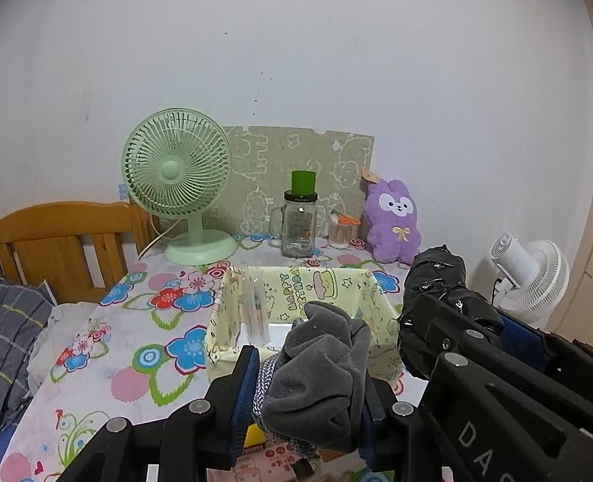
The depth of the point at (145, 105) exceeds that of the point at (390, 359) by 0.355m.
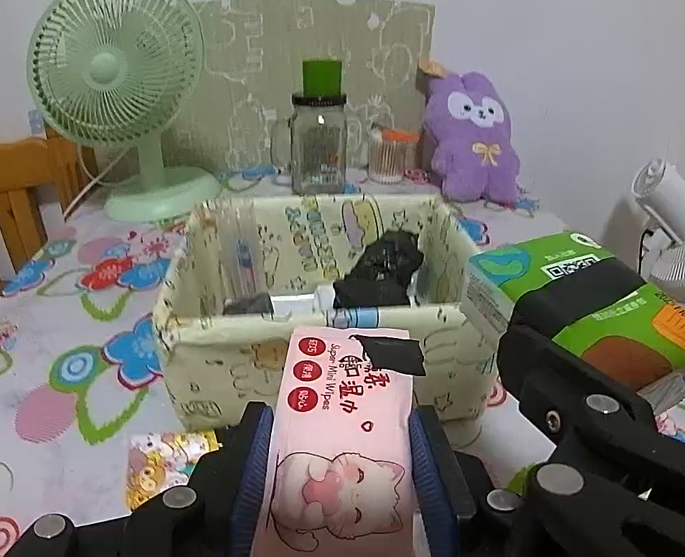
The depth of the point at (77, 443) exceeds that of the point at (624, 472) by 0.184m.
